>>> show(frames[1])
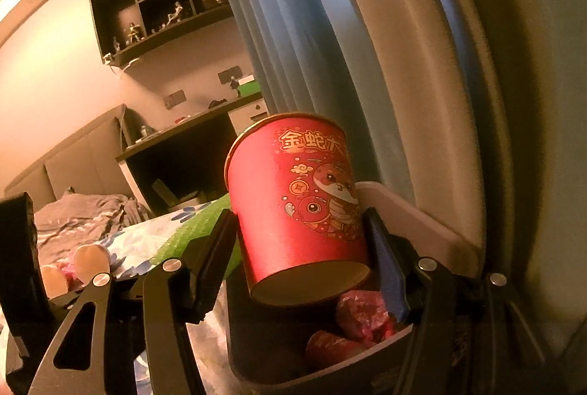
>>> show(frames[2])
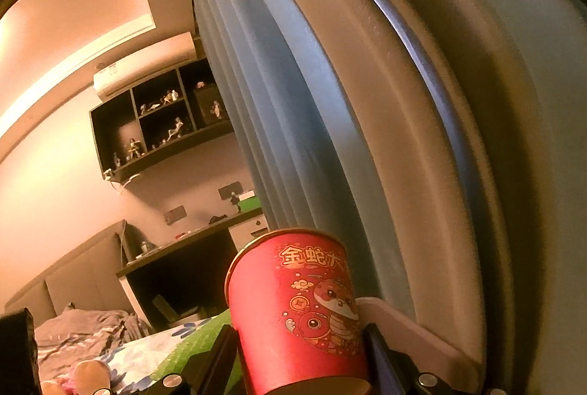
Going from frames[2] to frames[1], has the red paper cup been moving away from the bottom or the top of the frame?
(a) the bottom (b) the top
(a) the bottom
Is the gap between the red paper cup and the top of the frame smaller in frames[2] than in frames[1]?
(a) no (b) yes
(a) no
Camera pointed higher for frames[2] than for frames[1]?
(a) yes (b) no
(a) yes
